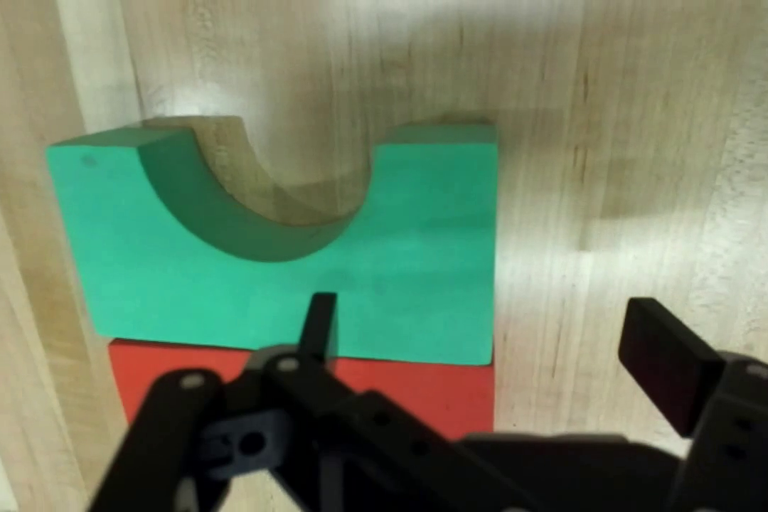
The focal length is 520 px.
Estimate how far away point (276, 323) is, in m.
0.186
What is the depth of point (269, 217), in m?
0.211
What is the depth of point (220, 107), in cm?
19.7
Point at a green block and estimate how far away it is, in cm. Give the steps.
Position in the image: (273, 299)
Edges: (70, 245), (495, 245)
Span in pixels = 495 − 70 = 425 px
Actual span ≈ 15.0 cm
Distance from the camera = focal length × actual span / span in pixels = 520 × 15.0 / 425 = 18.4 cm
